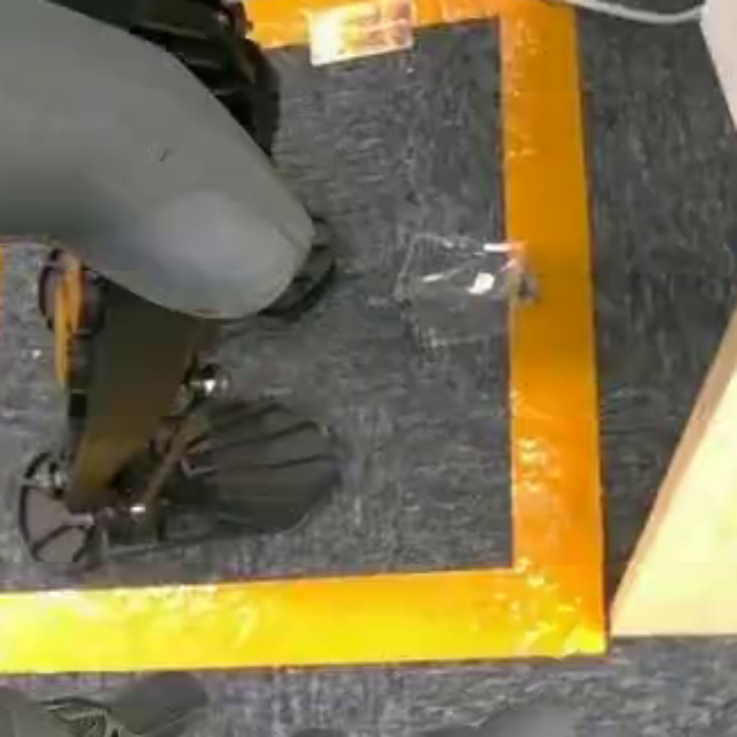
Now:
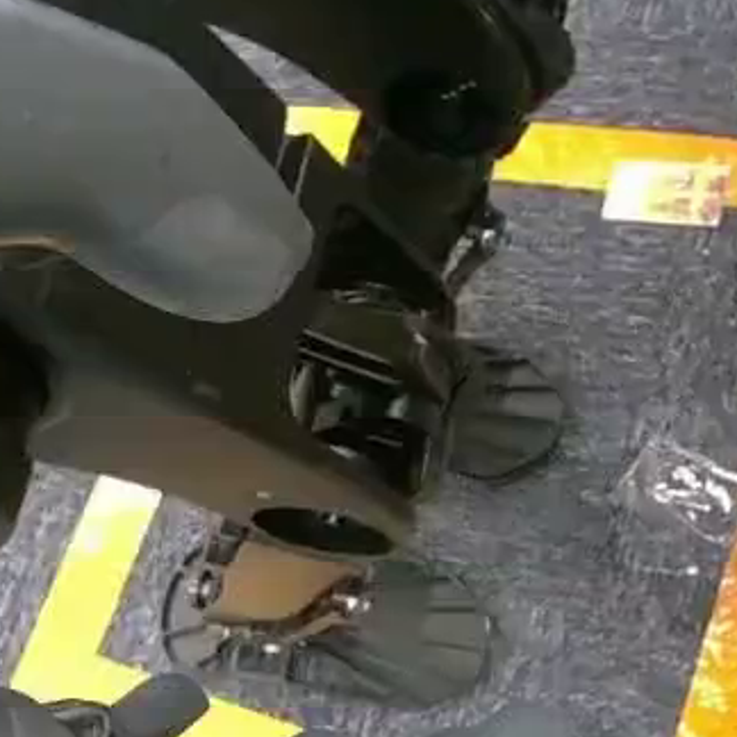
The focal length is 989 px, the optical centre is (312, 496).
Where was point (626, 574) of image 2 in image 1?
[428, 354]
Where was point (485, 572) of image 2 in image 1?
[308, 391]
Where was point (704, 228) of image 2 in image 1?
[401, 51]
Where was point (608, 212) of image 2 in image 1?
[317, 59]
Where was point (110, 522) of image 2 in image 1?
out of view
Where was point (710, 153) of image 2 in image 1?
out of view
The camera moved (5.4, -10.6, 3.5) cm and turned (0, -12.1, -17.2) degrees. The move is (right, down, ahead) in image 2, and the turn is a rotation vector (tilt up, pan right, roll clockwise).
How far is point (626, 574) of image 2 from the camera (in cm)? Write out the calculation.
Same point in image 1: (428, 354)
Lens distortion: small
Corrected for the turn = (428, 354) rotated by (0, 12.1, 17.2) degrees = (685, 422)
Parallax in y = 422 - 574 = -152 px
Pixels from centre = 422 - 496 = -74 px
Depth = (focal length * move down - pixels from centre * move ahead) / parallax = (989 * (-10.6) - (-74) * 3.5) / (-152) = (-10483.4 - (-259)) / (-152) = -10224.4 / (-152) = 67.3 cm
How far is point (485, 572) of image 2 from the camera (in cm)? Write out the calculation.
Same point in image 1: (308, 391)
Lens distortion: small
Corrected for the turn = (308, 391) rotated by (0, 12.1, 17.2) degrees = (549, 424)
Parallax in y = 424 - 572 = -148 px
Pixels from centre = 424 - 496 = -72 px
Depth = (focal length * move down - pixels from centre * move ahead) / parallax = (989 * (-10.6) - (-72) * 3.5) / (-148) = (-10483.4 - (-252)) / (-148) = -10231.4 / (-148) = 69.1 cm
